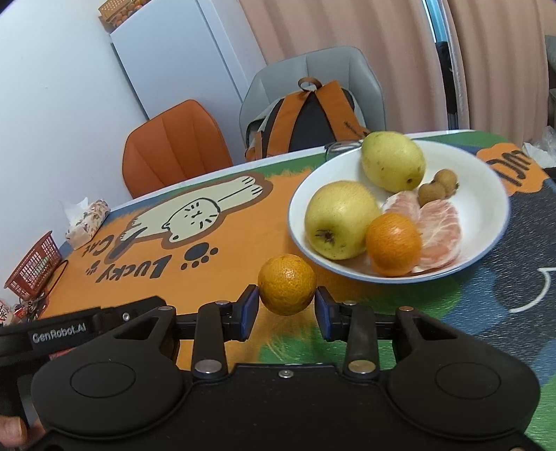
(1) Straight-line distance, pixel [140, 258] to pixel [79, 243]? Report lengths in millimeters. Just the number.
Solution: 344
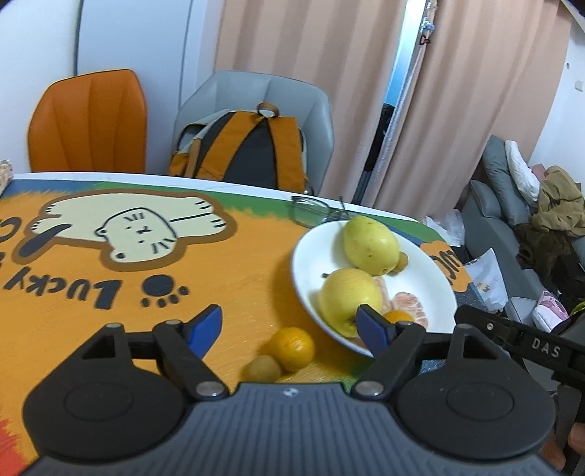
(2) Straight-line distance, pixel [392, 209] to pixel [115, 283]? Report lengths in millimeters. Just the number.
Solution: 1800
